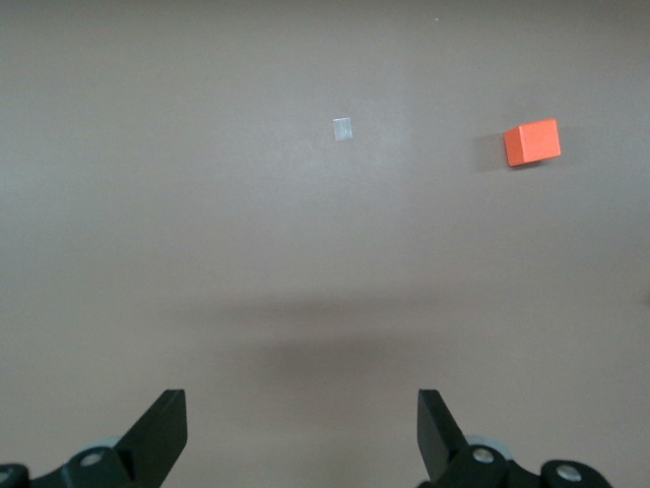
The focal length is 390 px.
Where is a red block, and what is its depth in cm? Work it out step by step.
Pixel: (533, 141)
Opposite edges: (528, 123), (536, 161)
Span in the image = sqrt((536 - 528)^2 + (161 - 123)^2) = 39 px
Real span ≈ 5.1 cm
Distance = focal length * real span / span in the image = 390 * 5.1 / 39 = 51.0 cm
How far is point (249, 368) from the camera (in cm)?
58.7
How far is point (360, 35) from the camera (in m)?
0.548
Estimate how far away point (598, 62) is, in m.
0.549
